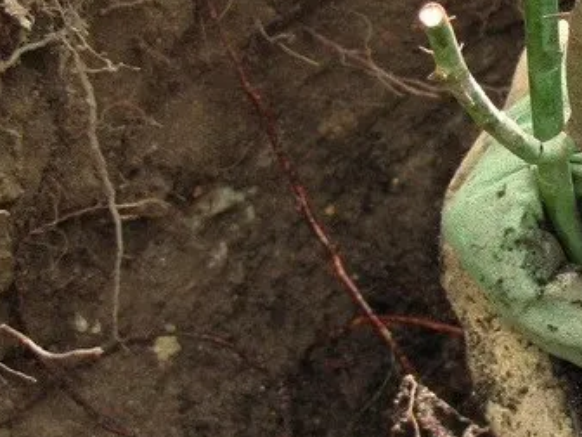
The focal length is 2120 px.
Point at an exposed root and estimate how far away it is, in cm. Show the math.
Location: (104, 191)
Endpoints: (73, 45), (118, 340)
Span in the image = sqrt((118 - 73)^2 + (340 - 45)^2) = 298 px
Physical span ≈ 11.7 cm
Distance from the camera = focal length * physical span / span in the image = 2120 * 11.7 / 298 = 83.2 cm
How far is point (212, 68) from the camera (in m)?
0.897
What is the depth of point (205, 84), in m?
0.896
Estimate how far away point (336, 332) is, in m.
0.916
